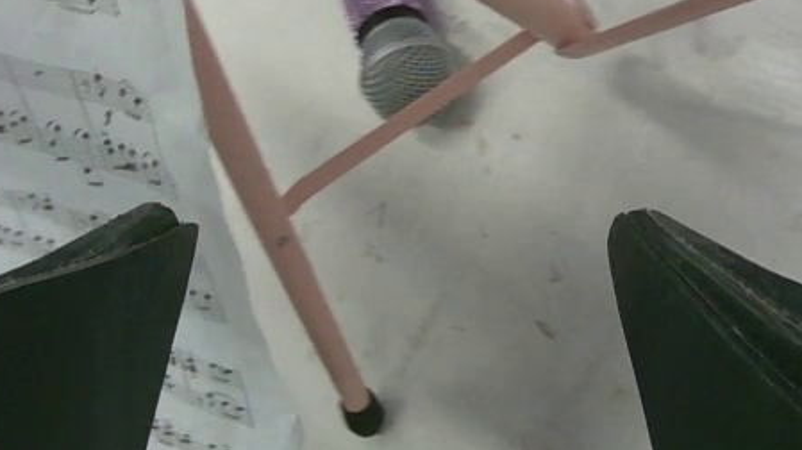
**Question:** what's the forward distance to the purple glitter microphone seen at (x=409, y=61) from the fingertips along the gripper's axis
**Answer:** Around 18.8 cm.

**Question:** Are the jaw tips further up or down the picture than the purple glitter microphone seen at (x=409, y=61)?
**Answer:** Down.

